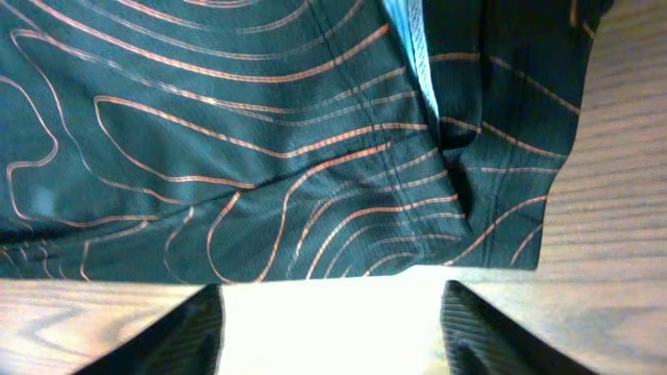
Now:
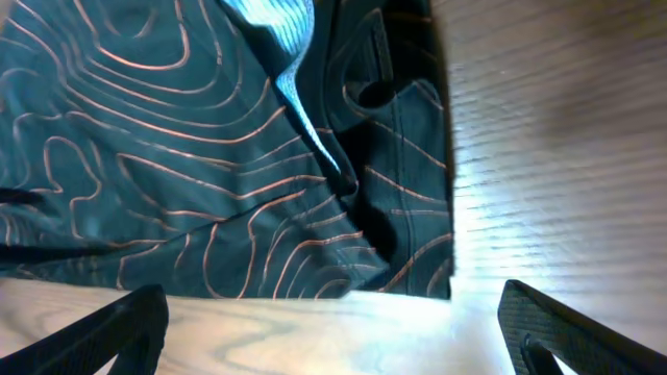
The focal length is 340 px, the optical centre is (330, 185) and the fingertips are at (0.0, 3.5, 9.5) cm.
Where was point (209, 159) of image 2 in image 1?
[243, 104]
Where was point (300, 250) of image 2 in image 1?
[355, 220]
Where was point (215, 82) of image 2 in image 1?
out of view
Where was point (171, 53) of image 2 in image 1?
out of view
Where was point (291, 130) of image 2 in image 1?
[389, 61]
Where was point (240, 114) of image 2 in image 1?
[307, 38]
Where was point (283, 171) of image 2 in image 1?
[361, 119]
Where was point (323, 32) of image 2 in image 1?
out of view
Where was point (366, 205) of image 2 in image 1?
[457, 162]
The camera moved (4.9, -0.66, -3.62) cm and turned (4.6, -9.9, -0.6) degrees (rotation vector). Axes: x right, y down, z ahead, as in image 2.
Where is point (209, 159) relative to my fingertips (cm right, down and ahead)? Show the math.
Same point in image 1: (243, 104)
Lens distortion: small
Corrected for the turn = (243, 104) rotated by (-4.6, 9.9, 0.6) degrees = (305, 134)
Disparity in x = 305 − 209 = 96 px
Pixels from centre = 305 − 330 = -25 px
Depth = (focal length × move right − pixels from centre × move ahead) ÷ disparity = (340 × 4.9 − (-25) × (-3.62)) ÷ 96 = (1666 − 90.5) ÷ 96 = 1575.5 ÷ 96 = 16.4 cm
Right of the camera = (x − centre x) × depth ÷ focal length = (209 − 330) × 16.4 ÷ 340 = -5.8 cm
Down from the camera = (y − centre y) × depth ÷ focal length = (159 − 185) × 16.4 ÷ 340 = -1.3 cm
From the fingertips = (right, down, depth) − fingertips = (-5.8, -1.3, 16.4) − (0.0, 3.5, 9.5) = (-5.8, -4.8, 6.9) cm
Between the fingers? no
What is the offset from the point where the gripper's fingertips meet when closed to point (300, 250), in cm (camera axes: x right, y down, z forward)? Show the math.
Same point in image 1: (355, 220)
Lens distortion: small
Corrected for the turn = (355, 220) rotated by (-4.6, 9.9, 0.6) degrees = (416, 250)
Disparity in x = 416 − 300 = 116 px
Pixels from centre = 416 − 330 = 86 px
Depth = (focal length × move right − pixels from centre × move ahead) ÷ disparity = (340 × 4.9 − 86 × (-3.62)) ÷ 116 = (1666 − (-311.32)) ÷ 116 = 1977.32 ÷ 116 = 17.0 cm
Right of the camera = (x − centre x) × depth ÷ focal length = (300 − 330) × 17.0 ÷ 340 = -1.5 cm
Down from the camera = (y − centre y) × depth ÷ focal length = (250 − 185) × 17.0 ÷ 340 = 3.2 cm
From the fingertips = (right, down, depth) − fingertips = (-1.5, 3.2, 17.0) − (0.0, 3.5, 9.5) = (-1.5, -0.3, 7.5) cm
Between the fingers? no
